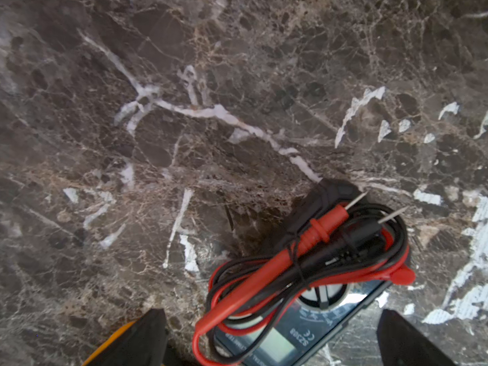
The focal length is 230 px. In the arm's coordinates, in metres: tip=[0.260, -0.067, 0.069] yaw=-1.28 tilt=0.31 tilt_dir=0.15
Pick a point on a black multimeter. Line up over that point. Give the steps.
Black multimeter: pixel (317, 317)
Spot straight below the gripper: (269, 297)
Error right in the image ≈ 0.028 m
Error up in the image ≈ -0.021 m
Image right, in the arm's axes = (cos(yaw), sin(yaw)) = (cos(-1.28), sin(-1.28)) = (0.287, -0.958)
Image up, in the arm's axes = (-sin(yaw), cos(yaw)) = (0.958, 0.287)
Move = error right × image right + error up × image up = 0.028 × (0.287, -0.958) + (-0.021) × (0.958, 0.287) = (-0.012, -0.033) m
New position = tip + move = (0.260, -0.067) + (-0.012, -0.033) = (0.248, -0.100) m
Distance to move = √((-0.012)² + (-0.033)²) = 0.035 m
Already lined up (within 0.02 m)? 0.035 ≥ 0.02, so no
